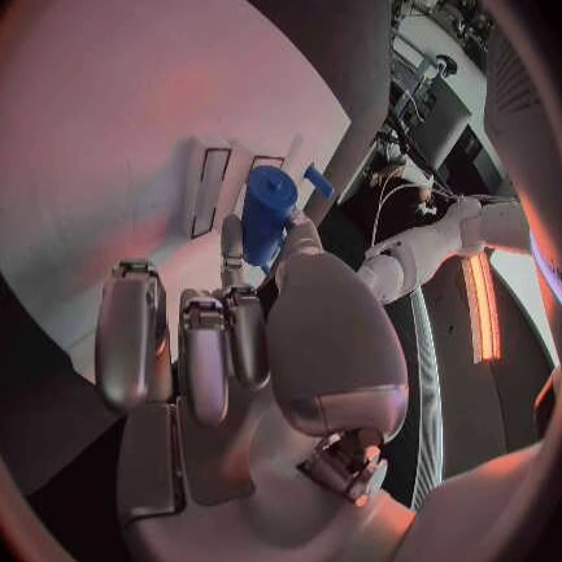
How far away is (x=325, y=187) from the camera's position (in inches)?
8.10

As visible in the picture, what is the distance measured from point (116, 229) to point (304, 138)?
0.186 metres

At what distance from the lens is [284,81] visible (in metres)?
0.093

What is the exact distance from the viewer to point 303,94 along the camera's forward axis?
0.116 metres

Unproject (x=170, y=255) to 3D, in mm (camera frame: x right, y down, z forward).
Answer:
(-87, -16, 119)

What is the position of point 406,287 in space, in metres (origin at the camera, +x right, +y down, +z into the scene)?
(0.294, 0.015, 0.348)

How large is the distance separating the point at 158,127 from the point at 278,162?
9.3 cm

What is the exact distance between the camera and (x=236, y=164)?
0.319 feet

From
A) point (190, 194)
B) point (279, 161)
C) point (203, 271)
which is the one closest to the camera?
point (190, 194)

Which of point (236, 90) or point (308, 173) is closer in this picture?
point (236, 90)

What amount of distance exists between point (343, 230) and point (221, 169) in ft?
7.885

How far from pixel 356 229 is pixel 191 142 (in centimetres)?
268.4

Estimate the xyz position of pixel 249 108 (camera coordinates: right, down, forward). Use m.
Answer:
(-0.019, -0.090, 0.090)

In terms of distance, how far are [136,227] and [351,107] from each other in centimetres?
30.4

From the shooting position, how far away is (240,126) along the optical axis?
9.5 centimetres

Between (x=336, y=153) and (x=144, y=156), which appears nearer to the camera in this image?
(x=144, y=156)

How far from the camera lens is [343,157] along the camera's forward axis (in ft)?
1.164

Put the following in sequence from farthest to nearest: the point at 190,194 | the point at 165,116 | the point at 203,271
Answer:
the point at 203,271
the point at 190,194
the point at 165,116

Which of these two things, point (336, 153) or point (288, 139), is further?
point (336, 153)

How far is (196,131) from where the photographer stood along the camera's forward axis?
74 millimetres

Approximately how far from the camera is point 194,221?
104 mm

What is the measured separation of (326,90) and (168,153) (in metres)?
0.164

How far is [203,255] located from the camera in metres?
0.159
